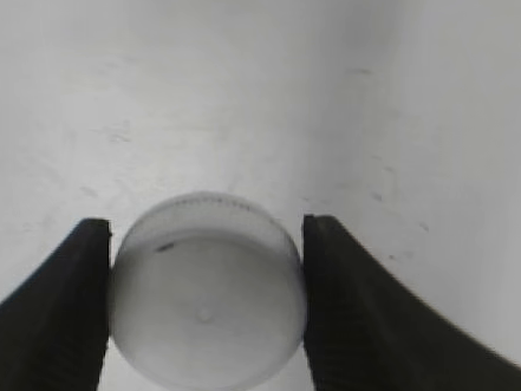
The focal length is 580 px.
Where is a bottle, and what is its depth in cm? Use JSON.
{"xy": [207, 308], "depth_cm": 10.4}
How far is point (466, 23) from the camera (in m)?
0.256
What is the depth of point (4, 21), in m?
0.255
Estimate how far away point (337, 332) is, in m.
0.095
